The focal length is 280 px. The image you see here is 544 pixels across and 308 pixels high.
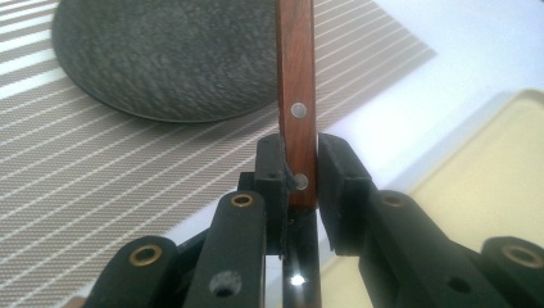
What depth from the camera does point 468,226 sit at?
0.21 metres

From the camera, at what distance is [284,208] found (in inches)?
3.17

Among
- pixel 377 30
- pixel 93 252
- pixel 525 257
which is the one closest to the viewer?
pixel 525 257

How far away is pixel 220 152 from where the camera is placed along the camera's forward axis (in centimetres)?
21.0

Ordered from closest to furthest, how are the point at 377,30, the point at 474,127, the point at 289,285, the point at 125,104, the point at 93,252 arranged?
the point at 289,285 < the point at 93,252 < the point at 125,104 < the point at 474,127 < the point at 377,30

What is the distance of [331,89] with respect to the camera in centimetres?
25.9

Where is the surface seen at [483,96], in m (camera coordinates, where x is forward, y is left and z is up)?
(0.292, -0.225, 0.060)

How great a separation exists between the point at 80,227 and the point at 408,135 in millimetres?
262

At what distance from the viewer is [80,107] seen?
0.683 feet

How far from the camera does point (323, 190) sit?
94 mm

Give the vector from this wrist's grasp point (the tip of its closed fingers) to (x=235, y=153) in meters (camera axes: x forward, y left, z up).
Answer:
(0.099, 0.038, 0.007)

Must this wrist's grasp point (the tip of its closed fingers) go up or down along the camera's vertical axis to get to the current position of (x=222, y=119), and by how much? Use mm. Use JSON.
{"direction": "up", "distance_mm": 31}

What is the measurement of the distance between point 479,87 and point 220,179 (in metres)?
0.29

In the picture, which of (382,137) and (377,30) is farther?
(377,30)

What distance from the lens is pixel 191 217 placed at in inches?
7.25

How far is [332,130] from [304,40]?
0.14 m

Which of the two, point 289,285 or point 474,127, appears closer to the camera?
point 289,285

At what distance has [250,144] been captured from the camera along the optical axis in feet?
0.71

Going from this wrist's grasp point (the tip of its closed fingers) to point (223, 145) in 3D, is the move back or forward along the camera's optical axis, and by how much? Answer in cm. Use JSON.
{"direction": "forward", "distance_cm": 10.0}

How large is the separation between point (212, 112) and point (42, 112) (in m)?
0.12

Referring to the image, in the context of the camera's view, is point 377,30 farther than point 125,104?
Yes

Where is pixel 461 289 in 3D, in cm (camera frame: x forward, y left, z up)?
(4.9, -3.4, -2.4)

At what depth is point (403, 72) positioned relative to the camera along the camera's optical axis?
287mm

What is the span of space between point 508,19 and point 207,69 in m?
0.42

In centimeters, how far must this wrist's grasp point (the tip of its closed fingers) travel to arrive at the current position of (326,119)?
13.9

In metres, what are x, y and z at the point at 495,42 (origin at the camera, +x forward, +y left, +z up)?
(0.344, -0.282, 0.138)
